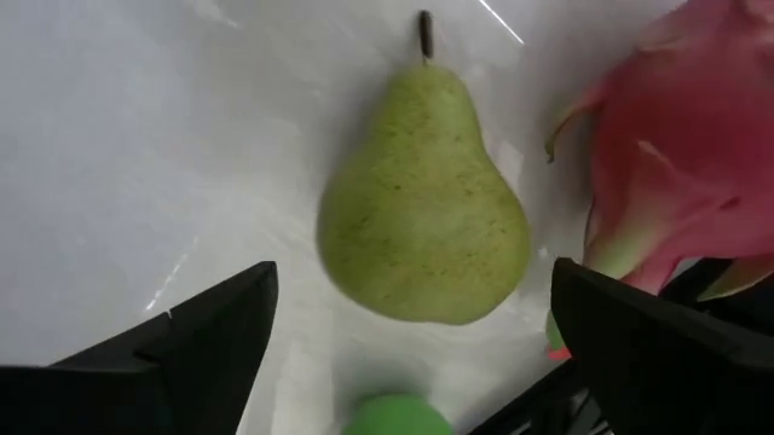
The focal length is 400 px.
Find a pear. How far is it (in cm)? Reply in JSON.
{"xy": [423, 230], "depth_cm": 12.4}
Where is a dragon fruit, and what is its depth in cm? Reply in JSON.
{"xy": [681, 103], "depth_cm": 12.4}
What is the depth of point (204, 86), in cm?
16.1
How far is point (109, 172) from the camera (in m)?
0.18
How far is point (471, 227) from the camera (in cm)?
12.4
